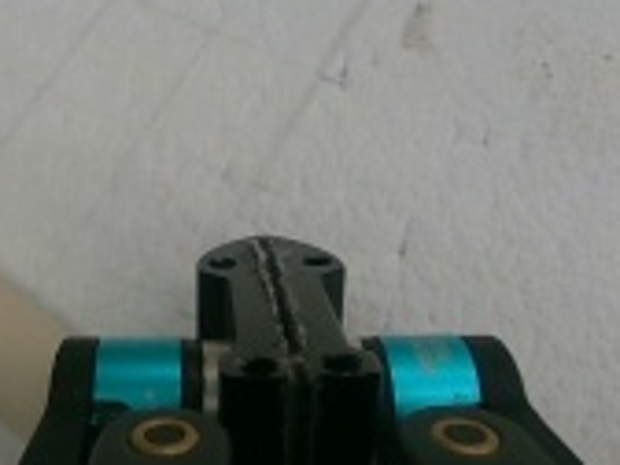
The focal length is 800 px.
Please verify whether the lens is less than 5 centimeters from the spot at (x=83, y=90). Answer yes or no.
No.
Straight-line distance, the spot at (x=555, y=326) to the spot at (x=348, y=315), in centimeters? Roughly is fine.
3 centimeters.
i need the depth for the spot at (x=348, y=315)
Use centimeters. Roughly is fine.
11 centimeters.
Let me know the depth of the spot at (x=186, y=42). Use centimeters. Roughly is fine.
14 centimeters.
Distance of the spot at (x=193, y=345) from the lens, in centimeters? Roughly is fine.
8 centimeters.
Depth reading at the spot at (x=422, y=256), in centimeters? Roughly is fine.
12 centimeters.
